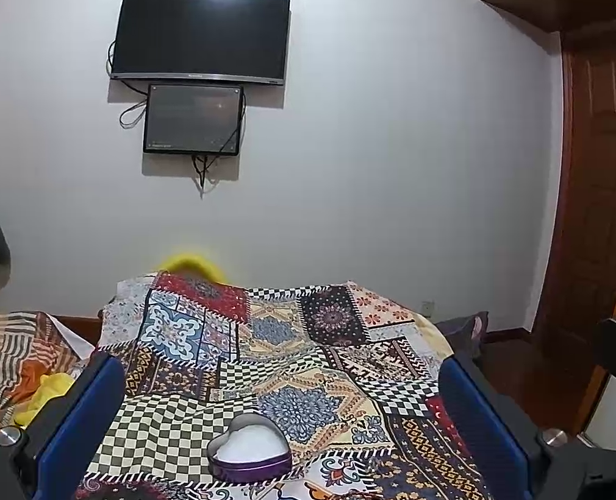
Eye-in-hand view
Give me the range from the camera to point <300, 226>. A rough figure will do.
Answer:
167 cm
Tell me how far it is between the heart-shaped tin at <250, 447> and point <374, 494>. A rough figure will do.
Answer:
16 cm
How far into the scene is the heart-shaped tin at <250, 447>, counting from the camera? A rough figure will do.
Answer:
41 cm
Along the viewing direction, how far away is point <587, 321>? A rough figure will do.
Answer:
163 cm
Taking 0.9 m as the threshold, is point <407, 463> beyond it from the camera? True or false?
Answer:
False
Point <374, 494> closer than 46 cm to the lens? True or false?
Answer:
True
